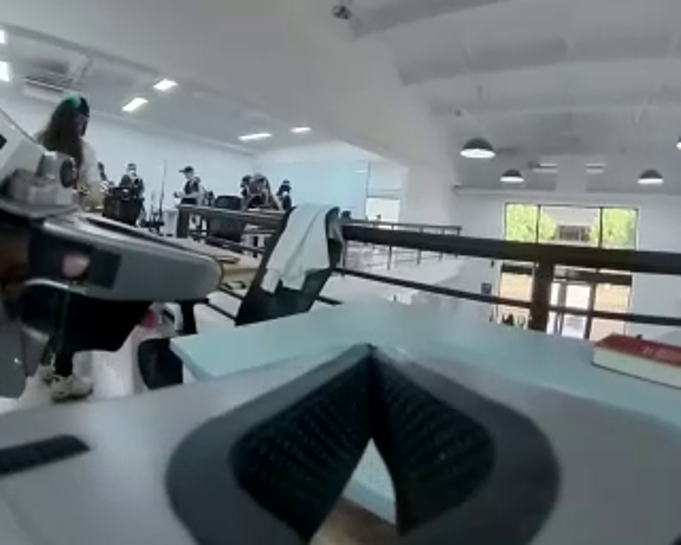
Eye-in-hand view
What's the range from the camera to the book at pixel <654, 362> (feet)? Just the number.
=> 1.8
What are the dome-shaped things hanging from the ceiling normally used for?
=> Lighting the room
Along the viewing direction, how far away is the spot at <658, 116> (feet)? Just the number.
=> 12.0
From where this photo was taken, how far away is the spot at <528, 205> (feet)? Just the number.
=> 19.0
what's the real distance the book at pixel <654, 362> to the spot at <660, 303>
In feet, please. Just the number.
=> 20.1
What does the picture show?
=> A dark two-fingered gripper is seen close up in front of a pale table in a large white indoor space, with a cloth over a chair, railings and several people in the background.
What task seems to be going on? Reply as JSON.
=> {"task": "unclear", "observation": "a gripper is over or near a light-coloured table, with nothing visibly held"}
